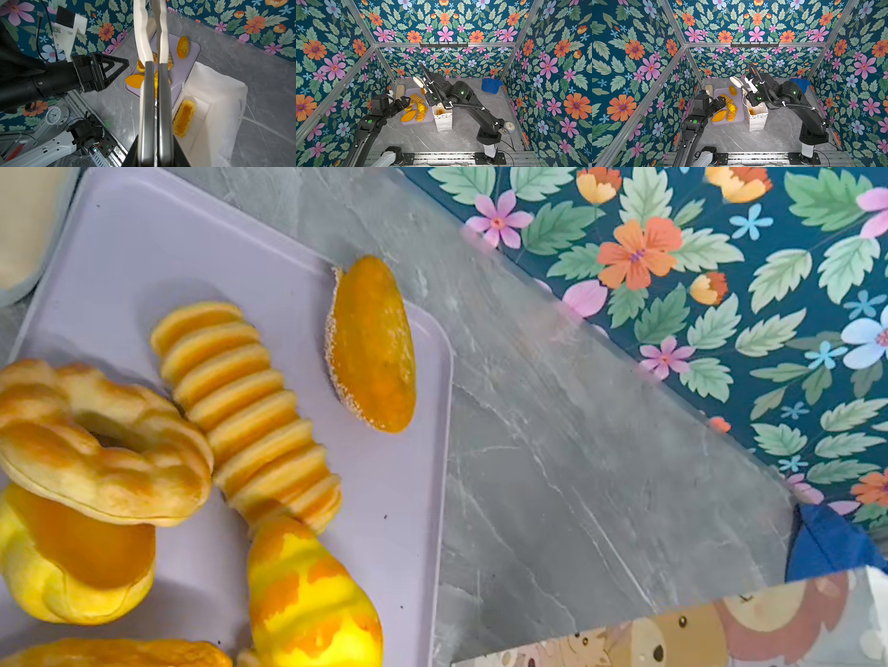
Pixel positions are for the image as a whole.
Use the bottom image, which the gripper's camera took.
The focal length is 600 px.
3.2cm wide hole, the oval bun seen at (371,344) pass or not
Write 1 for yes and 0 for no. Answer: 0
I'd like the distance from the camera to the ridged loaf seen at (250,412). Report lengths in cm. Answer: I'd estimate 34.0cm.
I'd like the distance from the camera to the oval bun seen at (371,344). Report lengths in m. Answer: I'd estimate 0.390m.
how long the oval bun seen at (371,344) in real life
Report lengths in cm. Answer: Around 10.9cm, longest side.
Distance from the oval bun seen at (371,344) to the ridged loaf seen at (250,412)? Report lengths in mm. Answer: It comes to 93mm.
